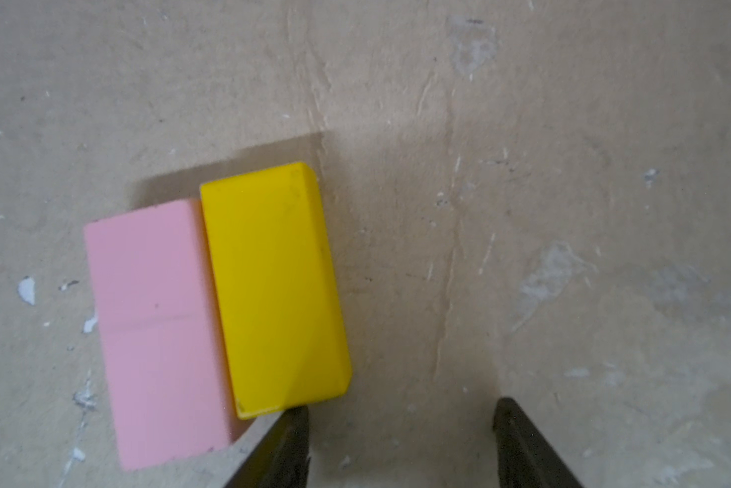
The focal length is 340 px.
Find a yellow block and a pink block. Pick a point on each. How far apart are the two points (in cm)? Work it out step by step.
Yellow block: at (280, 312), depth ≈ 8.8 cm
Pink block: at (148, 254), depth ≈ 8.8 cm
Difference across the image ≈ 3.8 cm
Depth difference = 8.8 - 8.8 = 0.0 cm
Distance = sqrt(difference across the image^2 + depth difference^2) = sqrt(3.8^2 + 0.0^2) = 3.8 cm
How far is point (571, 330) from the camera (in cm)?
10.0
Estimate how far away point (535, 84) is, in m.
0.104
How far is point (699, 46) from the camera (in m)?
0.105
